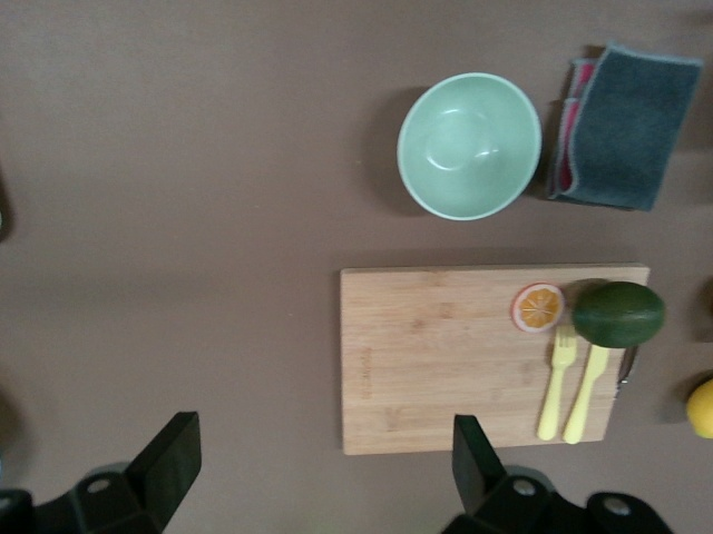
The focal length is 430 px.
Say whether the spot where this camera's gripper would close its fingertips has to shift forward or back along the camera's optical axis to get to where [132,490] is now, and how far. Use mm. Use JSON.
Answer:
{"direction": "back", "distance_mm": 55}

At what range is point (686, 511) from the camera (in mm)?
617

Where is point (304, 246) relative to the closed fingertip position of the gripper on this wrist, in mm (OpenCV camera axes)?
(-45, -83, 276)

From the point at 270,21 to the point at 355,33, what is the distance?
7.4 centimetres

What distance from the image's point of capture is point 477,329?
0.472 metres

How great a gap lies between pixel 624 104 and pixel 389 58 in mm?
222

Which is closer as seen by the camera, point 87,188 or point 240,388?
point 87,188

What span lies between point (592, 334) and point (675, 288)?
0.146 m

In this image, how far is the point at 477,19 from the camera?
1.234 feet

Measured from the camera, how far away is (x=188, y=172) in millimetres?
406

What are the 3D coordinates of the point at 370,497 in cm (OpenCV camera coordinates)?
(1.5, 30.3, 56.7)

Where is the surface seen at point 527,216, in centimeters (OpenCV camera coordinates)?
(17.4, -5.4, 44.4)

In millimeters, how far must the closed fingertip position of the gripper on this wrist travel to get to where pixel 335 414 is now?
370

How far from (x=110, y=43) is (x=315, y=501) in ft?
1.832

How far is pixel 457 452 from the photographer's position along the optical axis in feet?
0.466

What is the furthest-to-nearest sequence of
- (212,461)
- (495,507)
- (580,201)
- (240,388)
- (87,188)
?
(212,461)
(240,388)
(580,201)
(87,188)
(495,507)

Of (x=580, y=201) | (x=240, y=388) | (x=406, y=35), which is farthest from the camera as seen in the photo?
(x=240, y=388)

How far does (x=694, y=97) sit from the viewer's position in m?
0.413

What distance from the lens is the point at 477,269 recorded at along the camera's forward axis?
45.0 cm

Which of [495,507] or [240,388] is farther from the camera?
[240,388]

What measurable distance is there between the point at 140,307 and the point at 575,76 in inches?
19.03

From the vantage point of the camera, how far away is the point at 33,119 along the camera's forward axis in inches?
15.02

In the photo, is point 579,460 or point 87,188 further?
point 579,460

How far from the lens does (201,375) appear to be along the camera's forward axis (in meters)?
0.485

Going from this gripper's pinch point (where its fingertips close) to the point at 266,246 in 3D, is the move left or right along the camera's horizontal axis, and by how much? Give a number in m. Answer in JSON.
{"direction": "left", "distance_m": 0.083}

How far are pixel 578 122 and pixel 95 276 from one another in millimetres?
494

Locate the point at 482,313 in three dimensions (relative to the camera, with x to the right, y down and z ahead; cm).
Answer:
(13.3, 4.8, 46.5)
